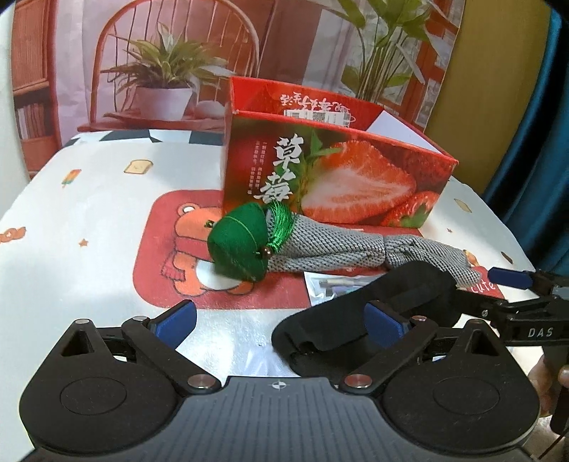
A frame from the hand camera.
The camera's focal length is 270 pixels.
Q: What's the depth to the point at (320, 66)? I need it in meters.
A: 0.535 meters.
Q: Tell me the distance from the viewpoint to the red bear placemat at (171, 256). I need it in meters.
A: 0.254 meters.
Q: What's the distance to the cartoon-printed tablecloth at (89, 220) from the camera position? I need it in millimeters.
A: 259 millimeters.
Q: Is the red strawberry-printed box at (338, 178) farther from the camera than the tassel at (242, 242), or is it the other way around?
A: The red strawberry-printed box.
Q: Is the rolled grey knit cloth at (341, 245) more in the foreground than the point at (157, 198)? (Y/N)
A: Y.
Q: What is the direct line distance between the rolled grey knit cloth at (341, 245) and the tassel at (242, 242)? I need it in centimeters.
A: 11.0 centimeters.
